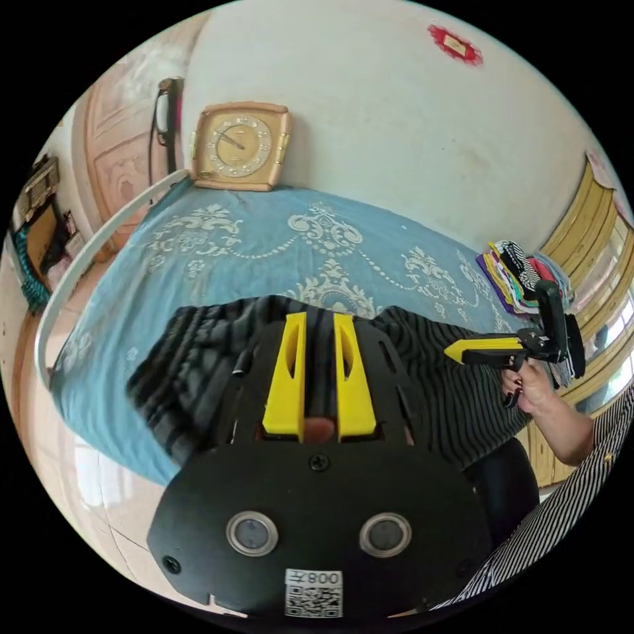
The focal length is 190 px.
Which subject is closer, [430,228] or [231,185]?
[231,185]

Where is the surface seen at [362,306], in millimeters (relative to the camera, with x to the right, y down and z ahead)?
(110, -43, 478)

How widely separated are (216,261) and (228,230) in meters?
0.162

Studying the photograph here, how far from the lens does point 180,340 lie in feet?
0.792

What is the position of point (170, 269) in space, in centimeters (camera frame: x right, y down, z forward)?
(-40.3, -14.3, 39.0)

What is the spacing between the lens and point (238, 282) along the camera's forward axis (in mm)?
425

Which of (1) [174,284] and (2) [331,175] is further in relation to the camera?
(2) [331,175]

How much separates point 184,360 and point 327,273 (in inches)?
16.19

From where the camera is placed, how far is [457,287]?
0.690 meters

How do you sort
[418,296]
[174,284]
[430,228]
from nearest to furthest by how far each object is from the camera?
[174,284]
[418,296]
[430,228]

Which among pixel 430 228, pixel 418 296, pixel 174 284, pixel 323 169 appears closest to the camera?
pixel 174 284

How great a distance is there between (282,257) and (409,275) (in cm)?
44.6

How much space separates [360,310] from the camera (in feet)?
1.544

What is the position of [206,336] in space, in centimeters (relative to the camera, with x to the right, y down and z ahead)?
(-17.1, 2.0, 24.8)

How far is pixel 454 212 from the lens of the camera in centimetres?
88.6

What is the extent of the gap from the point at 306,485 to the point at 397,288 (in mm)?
596

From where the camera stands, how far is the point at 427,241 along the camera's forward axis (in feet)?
2.766

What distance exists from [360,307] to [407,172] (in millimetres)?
893

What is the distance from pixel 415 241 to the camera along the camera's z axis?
79.2 centimetres

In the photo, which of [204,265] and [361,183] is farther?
[361,183]

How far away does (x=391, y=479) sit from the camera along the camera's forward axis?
0.042 m

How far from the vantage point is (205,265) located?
42.7cm

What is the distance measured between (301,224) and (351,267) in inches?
10.31
